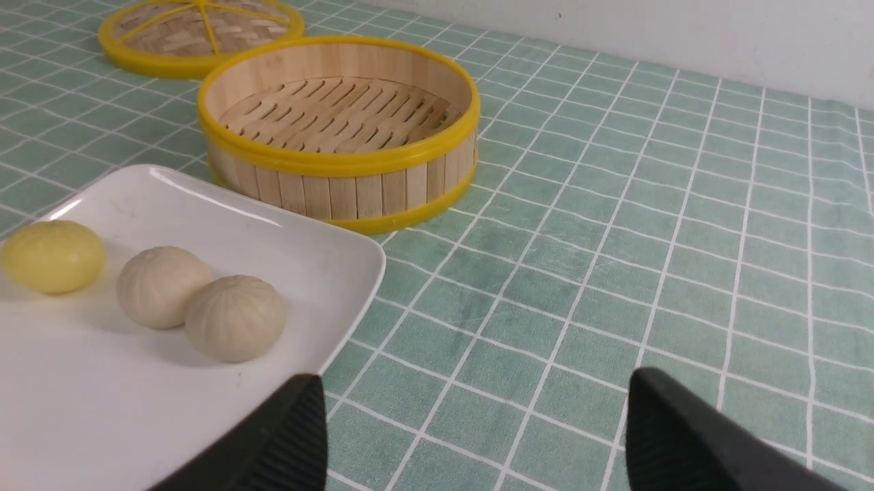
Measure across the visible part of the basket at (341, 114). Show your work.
Real span ≈ 20.6 cm
Edge pixels: (201, 124), (476, 143)
Apparent span = sqrt((476 - 201)^2 + (143 - 124)^2) = 276 px
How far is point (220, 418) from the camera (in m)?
0.327
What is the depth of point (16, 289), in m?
0.392
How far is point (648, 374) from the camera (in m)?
0.111
